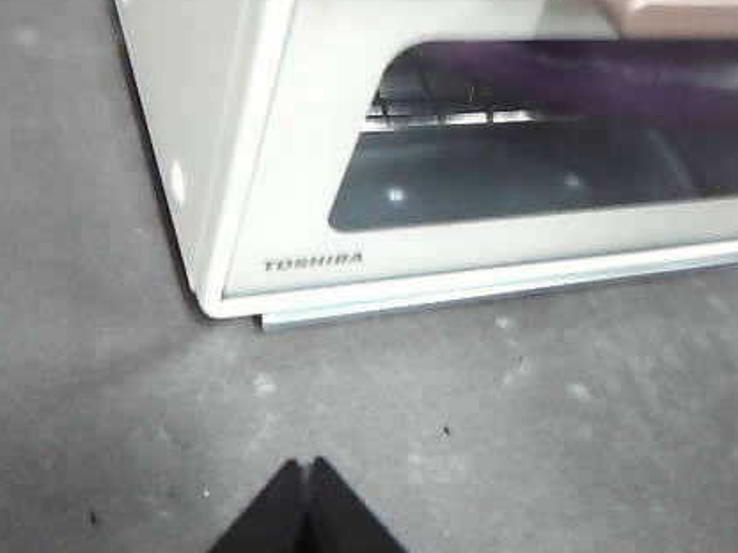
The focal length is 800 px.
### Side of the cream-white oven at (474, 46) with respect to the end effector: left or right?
Right

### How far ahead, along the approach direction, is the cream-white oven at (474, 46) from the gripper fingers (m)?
About 0.155m

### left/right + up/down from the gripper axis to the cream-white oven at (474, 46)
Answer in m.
Right: 0.050m and up: 0.053m

